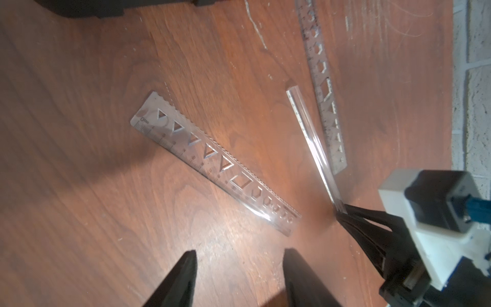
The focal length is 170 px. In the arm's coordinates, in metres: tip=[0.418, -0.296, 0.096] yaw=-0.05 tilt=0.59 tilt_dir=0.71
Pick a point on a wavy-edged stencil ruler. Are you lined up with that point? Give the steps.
Wavy-edged stencil ruler: pixel (157, 120)
Spot straight below the gripper: (206, 204)
Gap right in the picture ~ -0.040 m
Gap up in the picture ~ 0.073 m
Picture right, in the arm's axes = (cos(yaw), sin(yaw)) = (cos(-0.05), sin(-0.05)) = (0.999, -0.050)
Picture up, in the arm's axes = (-sin(yaw), cos(yaw)) = (0.050, 0.999)
Move = gap right * picture right + gap up * picture up = -0.040 * (0.999, -0.050) + 0.073 * (0.050, 0.999) = (-0.036, 0.075) m
New position = tip + move = (0.418, -0.296) + (-0.036, 0.075) = (0.382, -0.221) m
Distance to move = sqrt((-0.036)**2 + 0.075**2) = 0.083 m
Lined up (within 0.02 m)? 0.083 >= 0.02, so no
